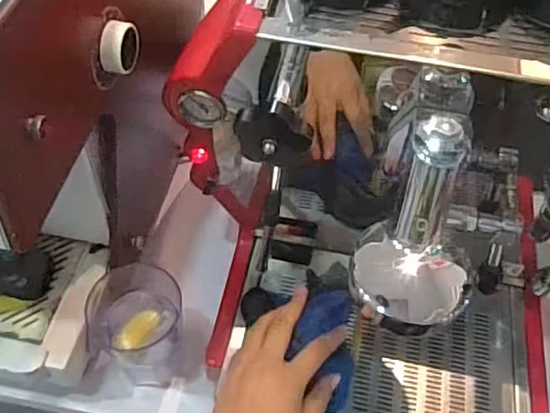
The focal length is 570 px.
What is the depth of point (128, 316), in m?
0.560
